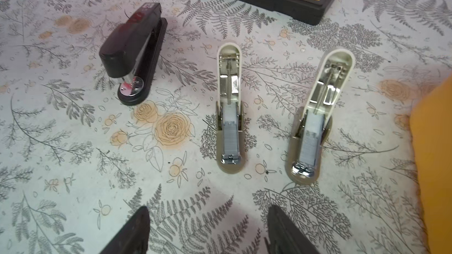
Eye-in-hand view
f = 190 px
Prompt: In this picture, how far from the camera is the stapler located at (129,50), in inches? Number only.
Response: 7.7

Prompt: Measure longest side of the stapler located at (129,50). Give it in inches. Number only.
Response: 4.8

